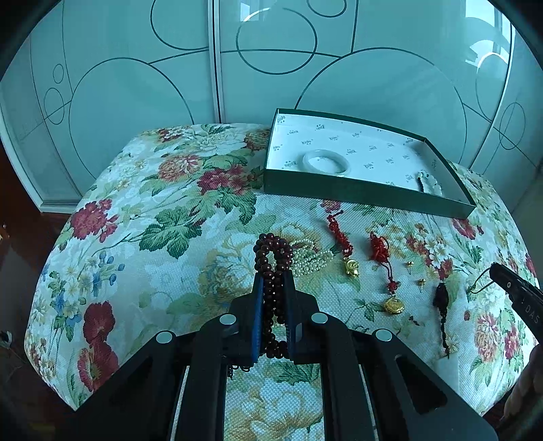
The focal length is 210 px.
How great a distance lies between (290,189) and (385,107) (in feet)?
1.076

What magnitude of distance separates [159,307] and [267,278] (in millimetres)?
114

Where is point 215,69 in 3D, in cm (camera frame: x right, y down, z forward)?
(-11.6, -31.5, 31.6)

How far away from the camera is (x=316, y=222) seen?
0.219 metres

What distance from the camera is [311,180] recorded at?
221 mm

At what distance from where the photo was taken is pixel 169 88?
341 mm

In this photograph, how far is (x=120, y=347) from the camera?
124 mm

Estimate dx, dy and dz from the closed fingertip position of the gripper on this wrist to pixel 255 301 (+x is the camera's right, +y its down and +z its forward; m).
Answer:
(-0.008, -0.002, -0.044)

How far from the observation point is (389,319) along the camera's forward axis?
15.1 cm

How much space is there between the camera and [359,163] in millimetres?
296

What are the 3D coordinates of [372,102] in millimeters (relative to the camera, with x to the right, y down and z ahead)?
(208, -262, 346)

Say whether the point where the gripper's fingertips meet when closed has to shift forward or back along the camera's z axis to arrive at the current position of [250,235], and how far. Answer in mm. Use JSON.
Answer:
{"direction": "forward", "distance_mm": 74}

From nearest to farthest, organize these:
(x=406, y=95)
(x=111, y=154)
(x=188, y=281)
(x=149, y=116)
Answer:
1. (x=188, y=281)
2. (x=406, y=95)
3. (x=149, y=116)
4. (x=111, y=154)

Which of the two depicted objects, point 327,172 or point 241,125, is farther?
point 241,125

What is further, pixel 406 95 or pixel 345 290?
pixel 406 95

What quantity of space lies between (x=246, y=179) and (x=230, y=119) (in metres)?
0.239

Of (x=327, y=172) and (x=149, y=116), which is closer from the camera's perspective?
(x=327, y=172)

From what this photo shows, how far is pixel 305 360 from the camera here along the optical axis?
61 millimetres

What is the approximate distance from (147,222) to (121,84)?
0.415 m

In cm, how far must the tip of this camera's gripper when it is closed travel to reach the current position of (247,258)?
6.4

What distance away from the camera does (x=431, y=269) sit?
18.2 centimetres

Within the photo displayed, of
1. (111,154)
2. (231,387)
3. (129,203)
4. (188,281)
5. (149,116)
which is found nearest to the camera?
(231,387)

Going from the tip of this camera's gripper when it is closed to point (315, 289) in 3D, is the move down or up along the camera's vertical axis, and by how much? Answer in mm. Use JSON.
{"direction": "down", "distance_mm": 19}

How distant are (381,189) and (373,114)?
0.872 feet

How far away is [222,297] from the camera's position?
0.164 metres

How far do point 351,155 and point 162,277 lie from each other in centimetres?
31.4

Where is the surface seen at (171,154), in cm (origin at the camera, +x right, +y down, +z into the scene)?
(-17.2, -12.1, 30.5)
